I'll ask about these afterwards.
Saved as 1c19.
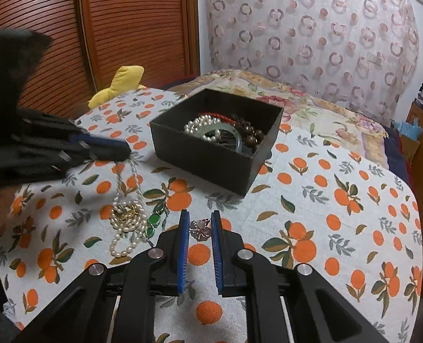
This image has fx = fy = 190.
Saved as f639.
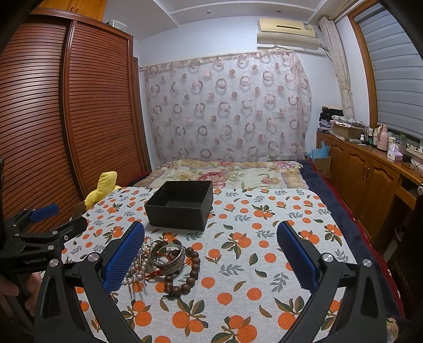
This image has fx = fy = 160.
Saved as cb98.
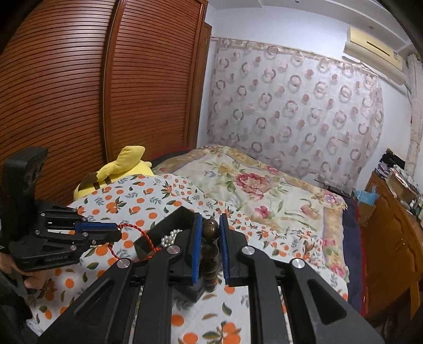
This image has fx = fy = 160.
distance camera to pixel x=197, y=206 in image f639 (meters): 0.41
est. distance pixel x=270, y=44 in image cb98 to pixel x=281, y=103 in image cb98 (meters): 0.80
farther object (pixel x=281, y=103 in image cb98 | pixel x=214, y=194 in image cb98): pixel x=281, y=103 in image cb98
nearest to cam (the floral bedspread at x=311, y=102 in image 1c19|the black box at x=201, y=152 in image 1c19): black box
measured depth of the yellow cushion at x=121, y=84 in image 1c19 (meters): 0.54
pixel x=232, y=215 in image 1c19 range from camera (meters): 0.19
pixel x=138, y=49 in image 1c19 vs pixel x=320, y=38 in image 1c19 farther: pixel x=320, y=38 in image 1c19
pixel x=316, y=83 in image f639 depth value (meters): 1.60
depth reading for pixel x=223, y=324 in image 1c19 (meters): 0.12
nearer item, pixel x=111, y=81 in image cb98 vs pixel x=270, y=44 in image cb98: pixel x=111, y=81 in image cb98
